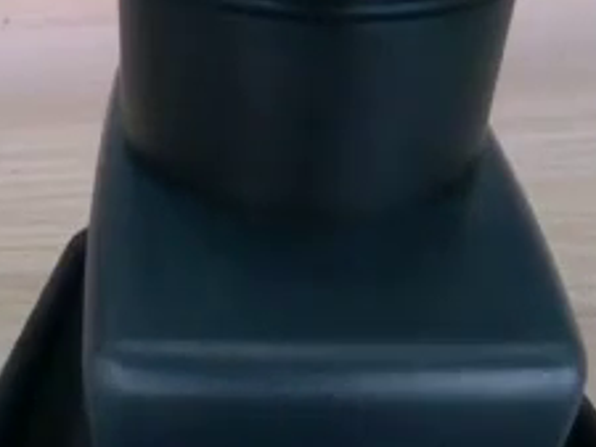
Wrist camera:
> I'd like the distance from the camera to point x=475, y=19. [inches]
roughly 2.6 inches
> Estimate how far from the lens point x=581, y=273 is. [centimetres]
roughly 22.0 centimetres
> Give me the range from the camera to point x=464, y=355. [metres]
roughly 0.063 metres
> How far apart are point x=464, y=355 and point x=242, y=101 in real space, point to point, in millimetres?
roughly 25 millimetres
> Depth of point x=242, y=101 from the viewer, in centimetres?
roughly 6.6 centimetres
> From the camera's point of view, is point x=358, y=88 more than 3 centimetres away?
yes
